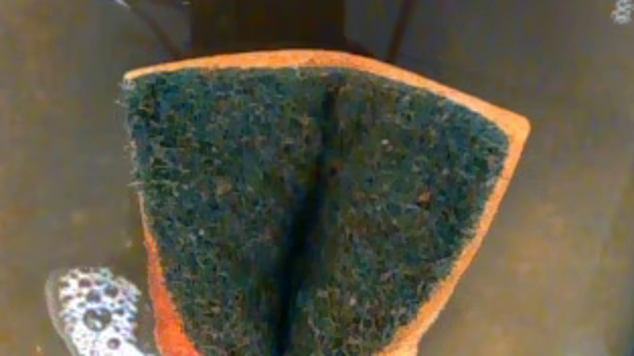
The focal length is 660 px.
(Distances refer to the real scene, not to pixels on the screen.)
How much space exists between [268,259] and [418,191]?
23 millimetres

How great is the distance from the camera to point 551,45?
0.426ft

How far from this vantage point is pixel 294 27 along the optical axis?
124 millimetres

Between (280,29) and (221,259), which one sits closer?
(221,259)

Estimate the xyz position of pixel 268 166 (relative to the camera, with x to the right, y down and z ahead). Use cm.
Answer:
(-0.7, -0.2, 9.1)

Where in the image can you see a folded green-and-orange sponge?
(317, 239)

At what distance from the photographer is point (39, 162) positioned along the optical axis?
126 mm

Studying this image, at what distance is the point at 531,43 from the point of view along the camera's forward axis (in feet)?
0.424

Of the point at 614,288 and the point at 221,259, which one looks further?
the point at 614,288

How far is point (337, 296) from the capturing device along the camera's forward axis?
8.9cm

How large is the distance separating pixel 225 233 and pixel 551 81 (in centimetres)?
7.7

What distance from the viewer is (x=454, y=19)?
127 mm

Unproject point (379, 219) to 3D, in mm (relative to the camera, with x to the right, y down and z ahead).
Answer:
(8, 6, 91)

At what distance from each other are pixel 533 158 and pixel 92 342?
0.098 meters

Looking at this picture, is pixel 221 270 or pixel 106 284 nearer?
pixel 221 270

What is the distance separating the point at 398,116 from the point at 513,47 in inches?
1.89

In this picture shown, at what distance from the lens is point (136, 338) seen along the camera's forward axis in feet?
0.447

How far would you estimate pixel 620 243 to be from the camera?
0.462 ft
